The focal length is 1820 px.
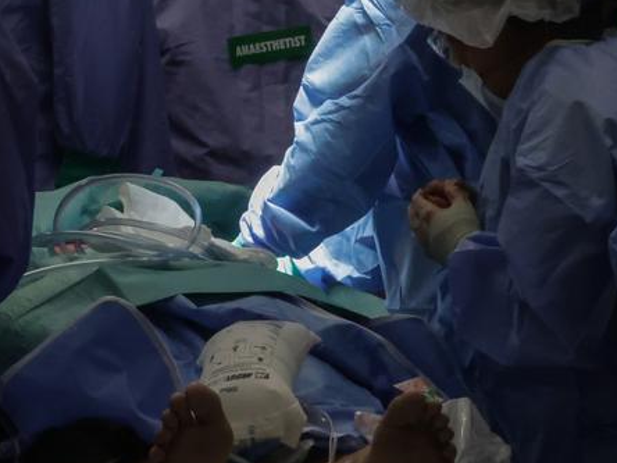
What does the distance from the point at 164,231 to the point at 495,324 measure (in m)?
0.65

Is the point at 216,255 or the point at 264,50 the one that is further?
the point at 264,50

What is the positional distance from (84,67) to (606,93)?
1.19m

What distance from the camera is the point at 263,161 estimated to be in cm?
431

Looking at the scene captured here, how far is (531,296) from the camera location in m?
2.78

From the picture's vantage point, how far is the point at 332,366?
111 inches

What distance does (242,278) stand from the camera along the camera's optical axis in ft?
9.59

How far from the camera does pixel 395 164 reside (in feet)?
11.7

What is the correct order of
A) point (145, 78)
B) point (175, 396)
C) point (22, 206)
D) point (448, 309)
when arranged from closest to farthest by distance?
point (175, 396)
point (22, 206)
point (448, 309)
point (145, 78)

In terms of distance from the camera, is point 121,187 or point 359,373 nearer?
point 359,373

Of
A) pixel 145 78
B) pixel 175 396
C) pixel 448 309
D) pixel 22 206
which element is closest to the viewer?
pixel 175 396

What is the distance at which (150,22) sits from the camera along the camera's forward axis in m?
3.74

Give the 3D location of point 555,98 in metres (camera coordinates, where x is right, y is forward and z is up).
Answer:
(0.38, 2.81, 0.21)

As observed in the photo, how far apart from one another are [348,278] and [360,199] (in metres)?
0.33

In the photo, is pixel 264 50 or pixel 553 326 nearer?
pixel 553 326

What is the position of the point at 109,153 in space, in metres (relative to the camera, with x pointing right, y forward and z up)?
(-0.40, 3.70, 0.16)

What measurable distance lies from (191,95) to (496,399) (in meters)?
1.60

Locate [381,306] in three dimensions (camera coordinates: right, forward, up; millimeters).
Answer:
(128, 3200, -132)

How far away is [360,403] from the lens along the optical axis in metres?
2.72

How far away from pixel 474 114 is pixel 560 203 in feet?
2.34

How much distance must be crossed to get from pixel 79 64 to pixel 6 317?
3.02 feet

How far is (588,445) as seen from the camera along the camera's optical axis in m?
2.93

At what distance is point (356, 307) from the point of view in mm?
3088
